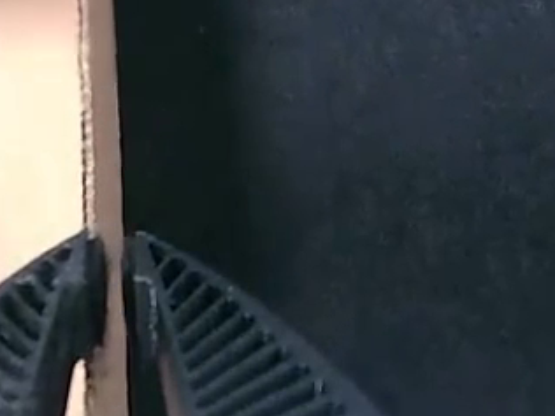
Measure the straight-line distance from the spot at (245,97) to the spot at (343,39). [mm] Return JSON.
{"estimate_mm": 26}
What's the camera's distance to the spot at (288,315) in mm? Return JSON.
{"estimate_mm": 174}
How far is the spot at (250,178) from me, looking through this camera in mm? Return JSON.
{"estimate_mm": 178}
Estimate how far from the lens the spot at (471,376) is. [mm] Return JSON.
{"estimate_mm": 173}
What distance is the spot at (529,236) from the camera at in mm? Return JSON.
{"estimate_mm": 177}
